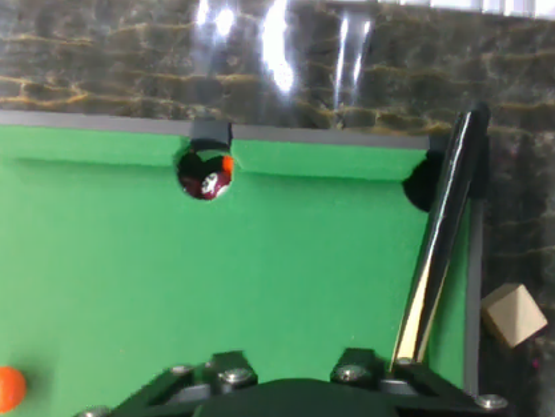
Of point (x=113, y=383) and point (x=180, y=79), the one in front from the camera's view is point (x=113, y=383).
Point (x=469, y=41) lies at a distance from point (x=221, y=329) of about 27.3 cm.
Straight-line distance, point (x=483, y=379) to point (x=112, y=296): 25.7 cm.
